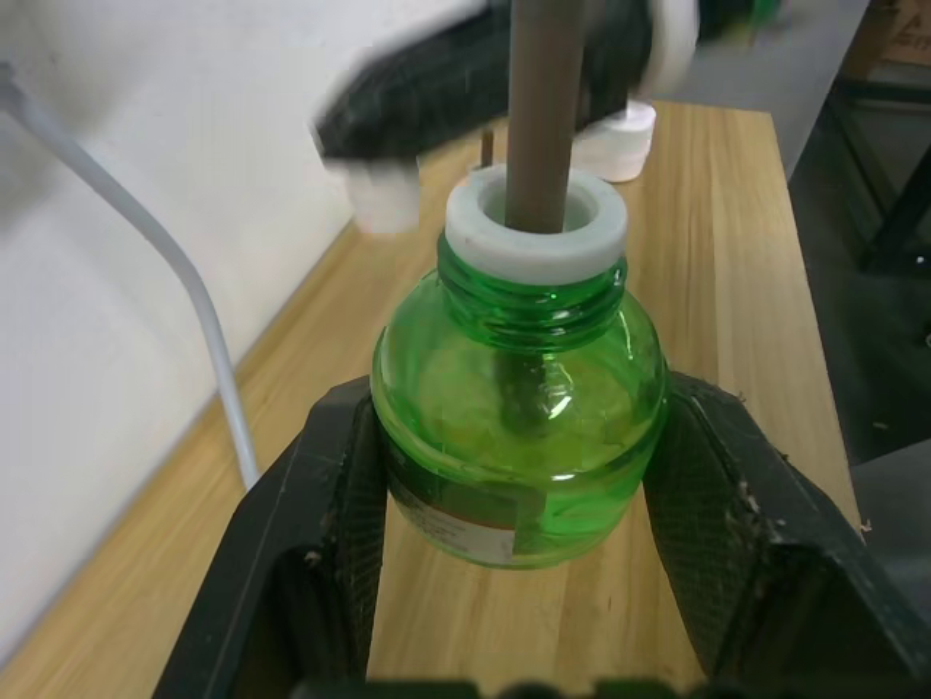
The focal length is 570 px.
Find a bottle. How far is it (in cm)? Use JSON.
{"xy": [521, 377], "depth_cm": 7.0}
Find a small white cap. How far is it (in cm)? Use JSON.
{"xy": [573, 255], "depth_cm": 6.2}
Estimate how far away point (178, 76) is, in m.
0.22
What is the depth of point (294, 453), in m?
0.07
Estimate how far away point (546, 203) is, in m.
0.06
